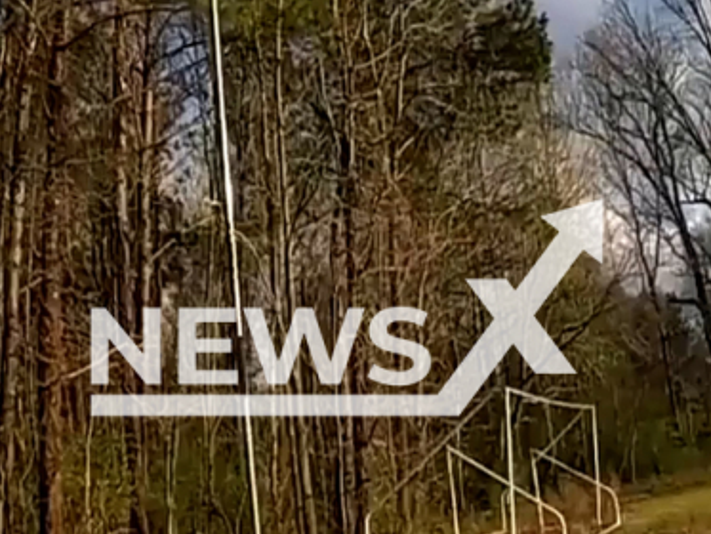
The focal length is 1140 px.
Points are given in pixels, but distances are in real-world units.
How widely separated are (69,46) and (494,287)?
16.8ft

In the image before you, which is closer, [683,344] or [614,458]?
[614,458]

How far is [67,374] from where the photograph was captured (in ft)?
27.5

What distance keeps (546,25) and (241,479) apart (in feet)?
21.0

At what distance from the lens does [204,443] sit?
396 inches

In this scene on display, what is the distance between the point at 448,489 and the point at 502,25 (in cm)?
516

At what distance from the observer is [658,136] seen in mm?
18631

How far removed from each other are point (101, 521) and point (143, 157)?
3.07 metres

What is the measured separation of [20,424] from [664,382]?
10997mm

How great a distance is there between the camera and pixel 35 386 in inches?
338

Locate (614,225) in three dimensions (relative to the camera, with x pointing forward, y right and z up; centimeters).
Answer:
(1721, 390, 61)

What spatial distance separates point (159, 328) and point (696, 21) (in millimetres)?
12589

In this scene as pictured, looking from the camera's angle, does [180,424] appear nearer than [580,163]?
Yes

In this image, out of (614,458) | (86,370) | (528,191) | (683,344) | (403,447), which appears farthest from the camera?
(683,344)

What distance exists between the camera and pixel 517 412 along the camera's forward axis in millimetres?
12394

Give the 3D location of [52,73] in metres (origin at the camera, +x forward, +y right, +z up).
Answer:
(8.69, -2.29, 1.46)

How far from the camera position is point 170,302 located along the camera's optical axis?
419 inches

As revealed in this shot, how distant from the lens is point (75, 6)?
879 cm

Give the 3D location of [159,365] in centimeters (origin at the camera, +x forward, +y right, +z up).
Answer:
(985, -171, -85)

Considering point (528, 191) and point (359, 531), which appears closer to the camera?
point (359, 531)

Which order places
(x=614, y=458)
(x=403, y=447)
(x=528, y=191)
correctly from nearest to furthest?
1. (x=403, y=447)
2. (x=528, y=191)
3. (x=614, y=458)

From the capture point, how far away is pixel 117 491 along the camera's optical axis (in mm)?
9098

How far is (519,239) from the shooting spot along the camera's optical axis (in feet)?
39.7
